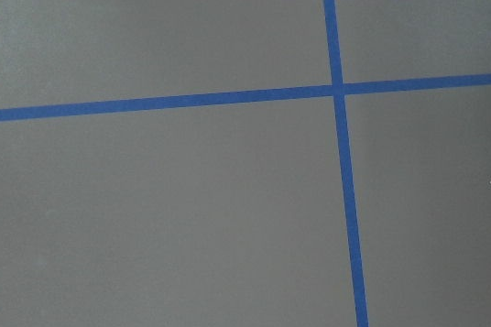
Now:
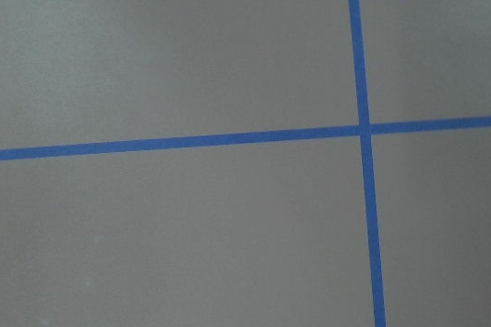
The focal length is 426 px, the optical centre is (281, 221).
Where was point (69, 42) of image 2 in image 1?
out of view
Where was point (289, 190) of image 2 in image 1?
[262, 155]
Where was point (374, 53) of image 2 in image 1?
[345, 9]
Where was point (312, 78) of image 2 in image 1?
[282, 34]
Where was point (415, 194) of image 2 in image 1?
[391, 156]
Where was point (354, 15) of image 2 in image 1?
out of view
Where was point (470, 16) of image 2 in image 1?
out of view
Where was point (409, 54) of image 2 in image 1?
[380, 11]
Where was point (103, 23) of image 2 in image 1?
out of view
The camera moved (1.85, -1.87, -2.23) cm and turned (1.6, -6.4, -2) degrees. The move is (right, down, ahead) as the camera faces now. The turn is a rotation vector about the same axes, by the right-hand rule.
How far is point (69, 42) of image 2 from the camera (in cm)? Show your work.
Same point in image 1: out of view, so can't triangulate
Estimated depth ≈ 39.7 cm
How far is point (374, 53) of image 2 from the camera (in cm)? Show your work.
Same point in image 1: (345, 9)
Lens distortion: small
With the camera's turn undone = (345, 9) rotated by (-1.6, 6.4, 2) degrees = (401, 22)
Disparity in y = 22 - 53 = -31 px
Pixels from centre = 22 - 221 = -199 px
Depth = (focal length × move down - pixels from centre × move ahead) / disparity = (426 × (-1.87) - (-199) × (-2.23)) / (-31) = (-796.62 - 443.77) / (-31) = -1240.39 / (-31) = 40.0 cm
